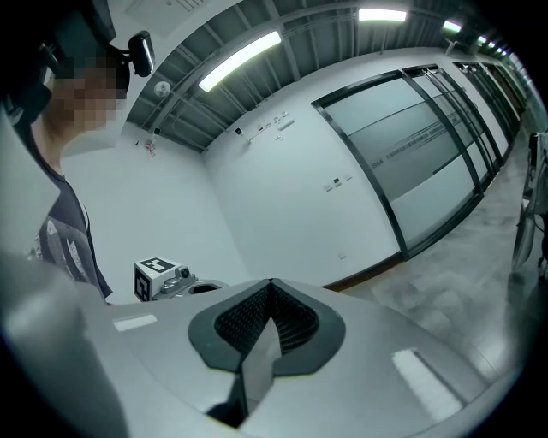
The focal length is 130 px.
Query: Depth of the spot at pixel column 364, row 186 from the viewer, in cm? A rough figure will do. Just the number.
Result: 143
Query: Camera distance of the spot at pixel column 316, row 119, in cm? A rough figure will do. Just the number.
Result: 160
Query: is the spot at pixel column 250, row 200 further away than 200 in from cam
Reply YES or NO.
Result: NO
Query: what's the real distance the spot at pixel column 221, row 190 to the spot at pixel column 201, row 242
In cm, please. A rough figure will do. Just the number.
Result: 106
